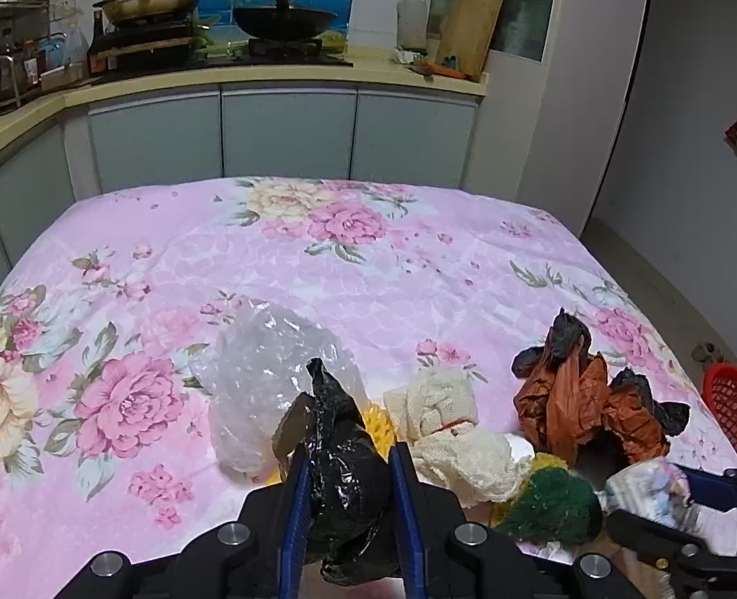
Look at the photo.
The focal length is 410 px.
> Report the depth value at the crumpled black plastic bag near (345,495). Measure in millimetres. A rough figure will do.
97
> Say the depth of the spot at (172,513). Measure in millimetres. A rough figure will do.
171
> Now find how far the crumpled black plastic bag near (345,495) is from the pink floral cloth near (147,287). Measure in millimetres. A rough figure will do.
277
